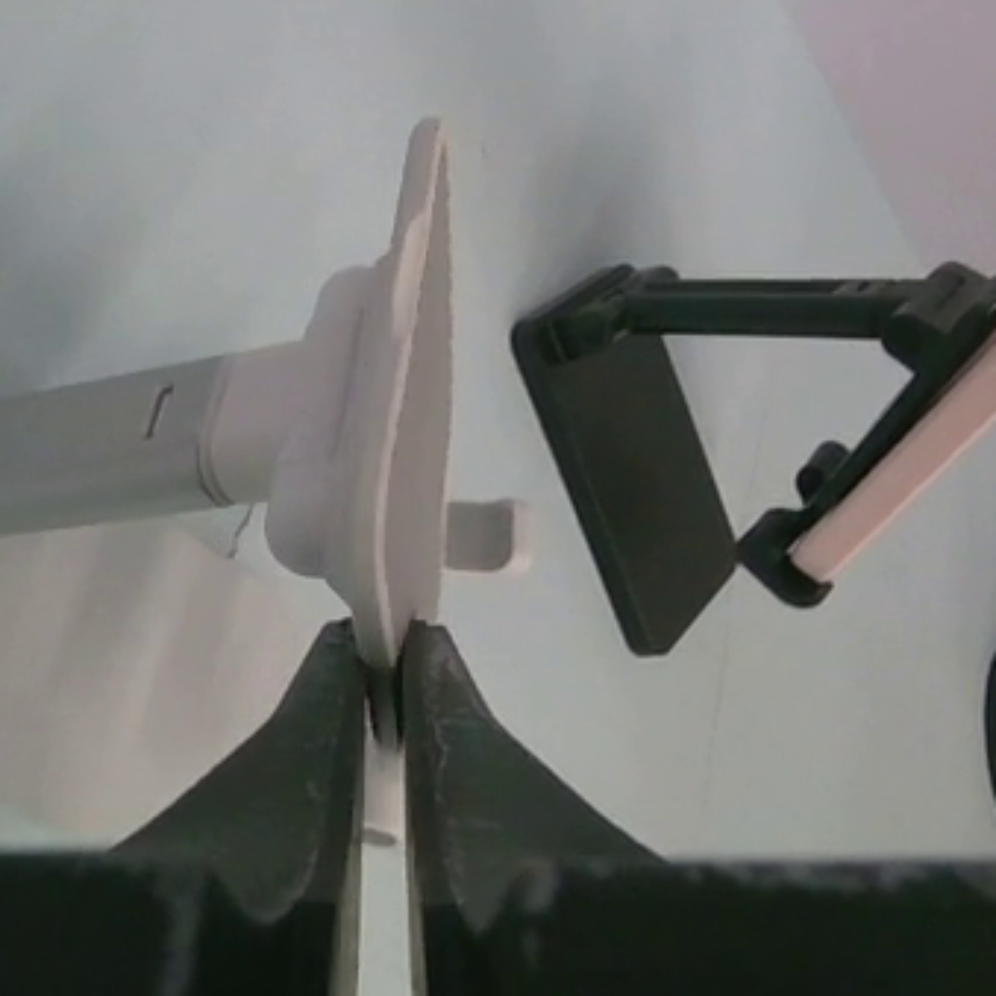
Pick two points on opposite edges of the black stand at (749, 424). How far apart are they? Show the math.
Actual span: about 11.9 cm
Edges: (566, 483), (972, 353)
Apparent span = sqrt((972 - 566)^2 + (483 - 353)^2) = 426 px
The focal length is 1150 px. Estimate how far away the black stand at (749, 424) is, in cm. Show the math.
Distance = focal length * actual span / apparent span = 1150 * 11.9 / 426 = 32.1 cm
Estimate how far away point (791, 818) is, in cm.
42.3
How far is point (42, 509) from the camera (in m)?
0.158
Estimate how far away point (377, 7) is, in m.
0.317
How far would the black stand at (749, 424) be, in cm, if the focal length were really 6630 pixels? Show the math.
Distance = focal length * actual span / apparent span = 6630 * 11.9 / 426 = 185.2 cm
